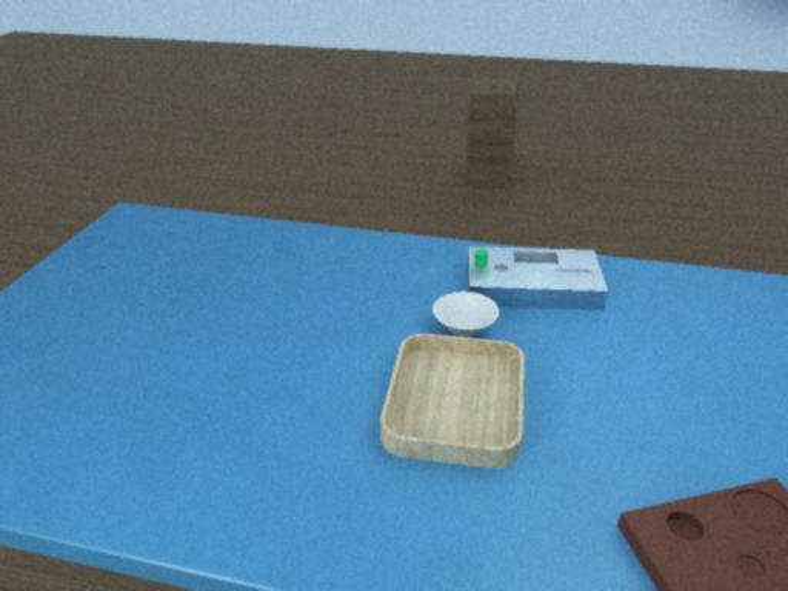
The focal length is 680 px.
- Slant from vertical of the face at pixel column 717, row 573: 90 deg
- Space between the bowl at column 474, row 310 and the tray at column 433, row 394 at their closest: 11 mm
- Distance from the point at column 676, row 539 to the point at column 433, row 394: 280 mm
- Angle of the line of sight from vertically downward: 56 deg
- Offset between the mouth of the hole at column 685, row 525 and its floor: 11 mm
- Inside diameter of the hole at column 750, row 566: 22 mm
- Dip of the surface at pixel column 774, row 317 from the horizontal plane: 0 deg
